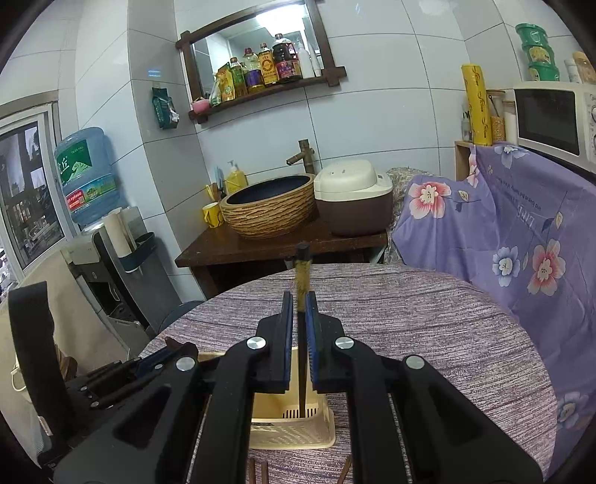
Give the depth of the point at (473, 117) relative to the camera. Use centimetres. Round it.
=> Close to 64 cm.
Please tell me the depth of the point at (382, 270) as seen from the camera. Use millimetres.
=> 487 mm or so.
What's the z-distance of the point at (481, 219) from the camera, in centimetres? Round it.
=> Around 57 cm.
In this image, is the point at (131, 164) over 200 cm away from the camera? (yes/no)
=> no
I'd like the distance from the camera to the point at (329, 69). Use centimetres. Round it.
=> Maybe 78 cm.
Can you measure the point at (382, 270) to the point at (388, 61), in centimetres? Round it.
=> My estimate is 95 cm.
